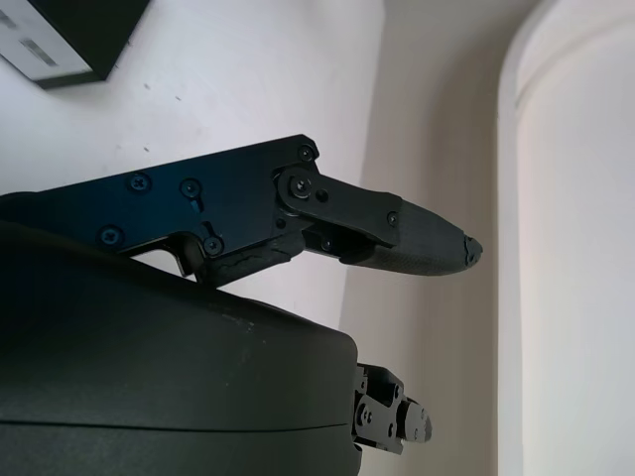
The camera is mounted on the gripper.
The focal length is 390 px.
- farther of the point at 427,320 and the box seen at 63,36: point at 427,320
- distance from camera to the point at 325,147 (meters): 0.631
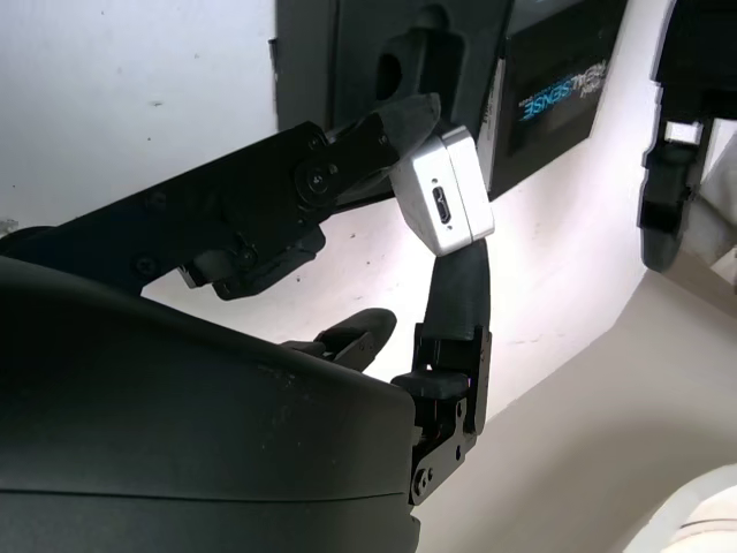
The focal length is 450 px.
- farther of the box seen at 403,70 and the point at 197,93: box seen at 403,70
- distance from camera to the point at 229,444 (meters): 0.062
